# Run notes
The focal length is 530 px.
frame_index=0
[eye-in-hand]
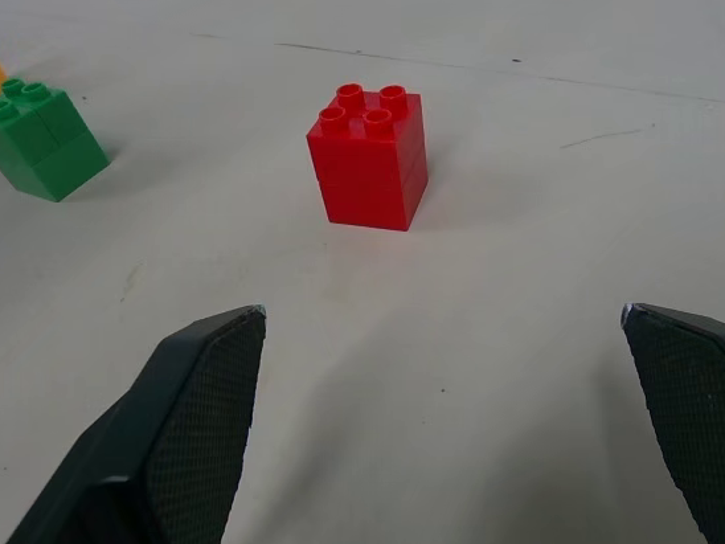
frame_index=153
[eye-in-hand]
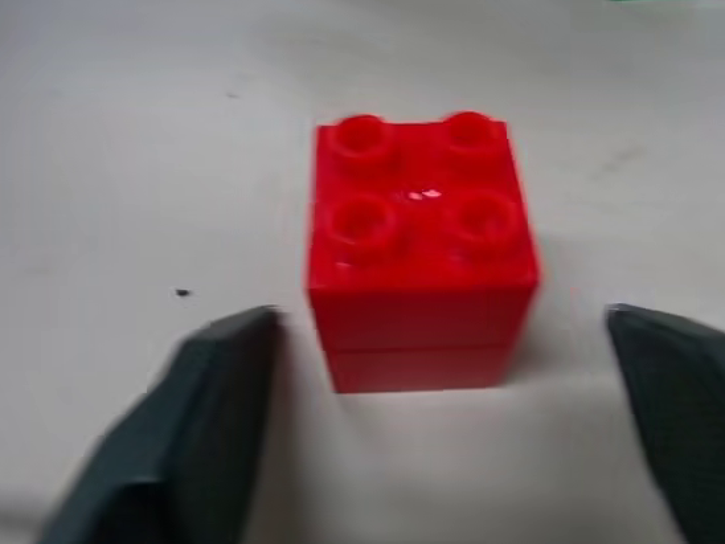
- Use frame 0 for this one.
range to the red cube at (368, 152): 159 mm.
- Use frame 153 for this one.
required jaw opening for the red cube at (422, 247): 31 mm.
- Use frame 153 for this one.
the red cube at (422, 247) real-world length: 45 mm.
